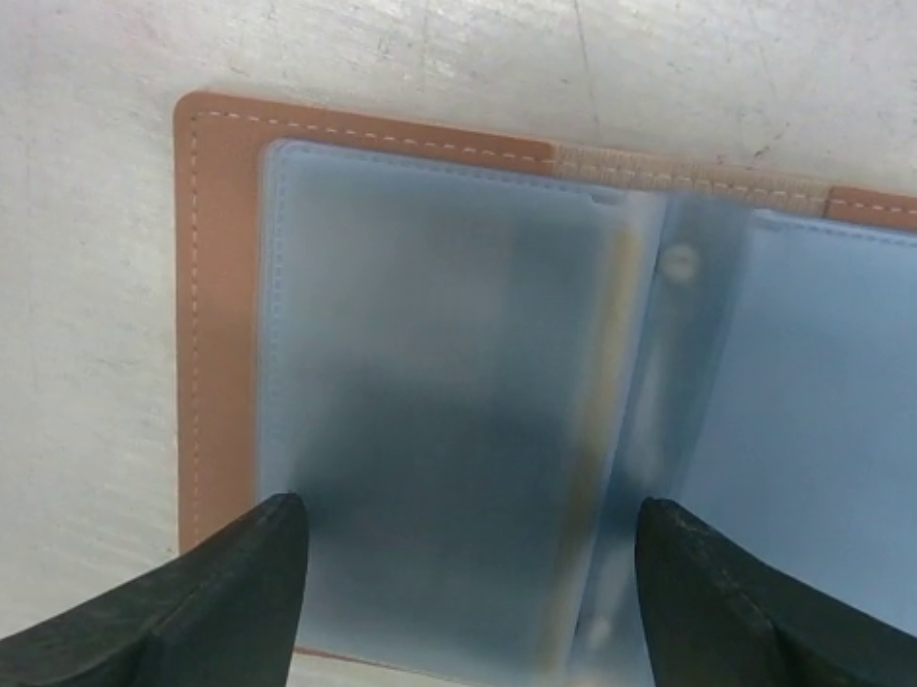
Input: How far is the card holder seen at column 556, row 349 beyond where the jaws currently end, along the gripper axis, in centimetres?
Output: ~1.5 centimetres
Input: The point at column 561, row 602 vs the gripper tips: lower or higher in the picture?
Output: Lower
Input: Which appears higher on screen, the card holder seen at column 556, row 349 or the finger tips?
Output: The card holder seen at column 556, row 349
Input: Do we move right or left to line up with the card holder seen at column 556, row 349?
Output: Right
